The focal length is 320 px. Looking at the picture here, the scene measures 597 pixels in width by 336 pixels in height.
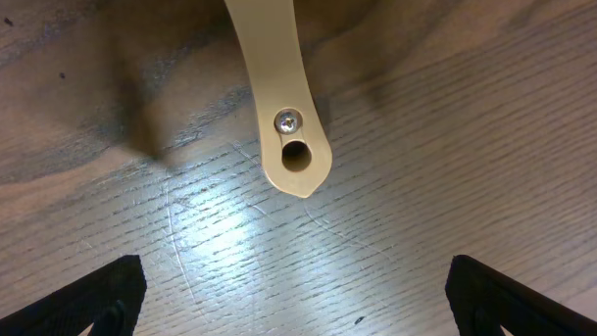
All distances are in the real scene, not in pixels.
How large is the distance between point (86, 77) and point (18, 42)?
2.1cm

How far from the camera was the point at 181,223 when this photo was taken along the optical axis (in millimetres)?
131

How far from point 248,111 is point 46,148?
73 mm

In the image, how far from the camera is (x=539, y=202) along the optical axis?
0.508 feet

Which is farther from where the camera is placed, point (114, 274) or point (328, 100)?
point (328, 100)

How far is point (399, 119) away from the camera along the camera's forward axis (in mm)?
126

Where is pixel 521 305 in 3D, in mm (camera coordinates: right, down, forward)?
(48, 29, 69)

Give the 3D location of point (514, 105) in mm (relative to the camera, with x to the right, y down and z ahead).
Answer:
(89, -26, 131)

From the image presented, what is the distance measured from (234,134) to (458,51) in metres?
0.089

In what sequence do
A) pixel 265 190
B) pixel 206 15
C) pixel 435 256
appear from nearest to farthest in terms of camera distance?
pixel 206 15
pixel 265 190
pixel 435 256

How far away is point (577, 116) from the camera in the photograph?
0.138 meters

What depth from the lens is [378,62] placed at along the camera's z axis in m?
0.116

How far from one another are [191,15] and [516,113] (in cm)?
13.2

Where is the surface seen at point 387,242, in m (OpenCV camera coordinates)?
(0.042, 0.035, 0.152)

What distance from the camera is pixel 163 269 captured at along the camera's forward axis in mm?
140

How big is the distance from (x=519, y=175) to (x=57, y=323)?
0.570 ft

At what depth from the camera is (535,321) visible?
0.064 metres

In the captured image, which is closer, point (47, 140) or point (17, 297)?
point (47, 140)

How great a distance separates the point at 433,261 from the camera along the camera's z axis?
161 mm

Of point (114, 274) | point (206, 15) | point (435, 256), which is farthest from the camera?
point (435, 256)

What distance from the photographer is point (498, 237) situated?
16.1 centimetres

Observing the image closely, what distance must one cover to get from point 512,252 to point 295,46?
0.155 metres

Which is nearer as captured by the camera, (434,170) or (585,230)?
(434,170)
